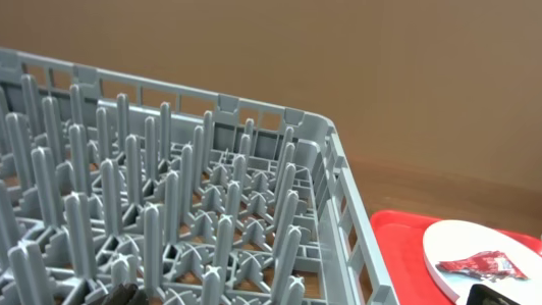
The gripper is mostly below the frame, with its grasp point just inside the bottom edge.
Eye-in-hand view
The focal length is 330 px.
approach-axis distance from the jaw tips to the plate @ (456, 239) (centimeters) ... 29.7
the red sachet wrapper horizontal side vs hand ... right
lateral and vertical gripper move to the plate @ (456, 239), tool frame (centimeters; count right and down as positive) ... [+20.2, +19.0]
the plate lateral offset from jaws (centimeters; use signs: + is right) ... +20.2
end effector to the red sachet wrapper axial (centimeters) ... 24.5
